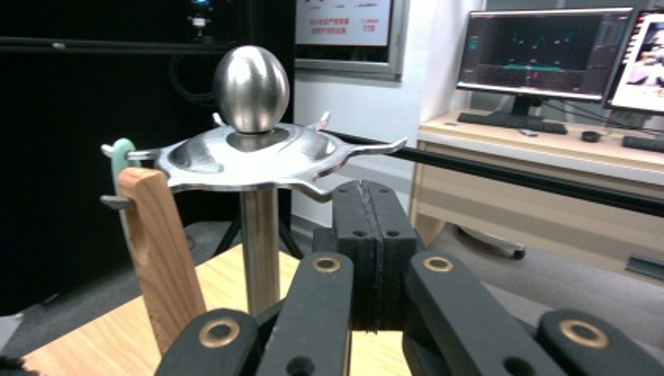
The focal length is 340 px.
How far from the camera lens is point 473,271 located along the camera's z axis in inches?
66.68

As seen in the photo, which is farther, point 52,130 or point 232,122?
point 52,130

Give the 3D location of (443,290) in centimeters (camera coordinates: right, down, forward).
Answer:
(2.0, 1.9, 6.2)

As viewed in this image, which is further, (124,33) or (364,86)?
(364,86)

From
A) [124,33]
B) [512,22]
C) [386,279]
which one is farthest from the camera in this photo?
[512,22]

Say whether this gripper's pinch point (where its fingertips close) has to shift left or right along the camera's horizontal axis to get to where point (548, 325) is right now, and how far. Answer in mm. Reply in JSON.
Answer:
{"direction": "right", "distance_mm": 26}

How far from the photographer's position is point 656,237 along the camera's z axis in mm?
1094

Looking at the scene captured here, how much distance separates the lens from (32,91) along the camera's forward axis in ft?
3.53

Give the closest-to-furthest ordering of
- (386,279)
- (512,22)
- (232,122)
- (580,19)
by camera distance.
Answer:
1. (386,279)
2. (232,122)
3. (580,19)
4. (512,22)

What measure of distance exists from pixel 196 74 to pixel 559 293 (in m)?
1.92

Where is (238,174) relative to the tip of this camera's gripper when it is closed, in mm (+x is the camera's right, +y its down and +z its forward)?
(-44, -12, 16)

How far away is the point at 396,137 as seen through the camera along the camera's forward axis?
151.4cm

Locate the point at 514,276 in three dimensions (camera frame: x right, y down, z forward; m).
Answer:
(0.900, 0.436, 1.664)

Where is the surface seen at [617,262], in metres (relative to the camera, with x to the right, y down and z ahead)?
(1.001, 0.261, 1.179)

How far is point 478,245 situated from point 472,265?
221mm

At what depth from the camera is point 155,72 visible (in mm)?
1370

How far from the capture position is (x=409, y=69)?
138.9cm

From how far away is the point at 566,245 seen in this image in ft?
4.14

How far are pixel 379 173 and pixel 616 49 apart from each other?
102.6 cm

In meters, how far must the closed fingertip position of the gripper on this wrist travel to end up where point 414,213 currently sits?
1.53

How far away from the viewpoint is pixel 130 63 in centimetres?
128.5

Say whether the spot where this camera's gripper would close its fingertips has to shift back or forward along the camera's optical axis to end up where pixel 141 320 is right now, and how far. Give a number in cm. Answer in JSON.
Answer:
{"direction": "forward", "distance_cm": 45.8}

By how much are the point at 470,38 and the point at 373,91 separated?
53.5 centimetres

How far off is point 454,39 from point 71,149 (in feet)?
5.27

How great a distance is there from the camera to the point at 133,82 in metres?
1.32

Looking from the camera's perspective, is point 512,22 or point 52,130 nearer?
point 52,130

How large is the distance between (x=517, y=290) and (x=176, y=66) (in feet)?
5.91
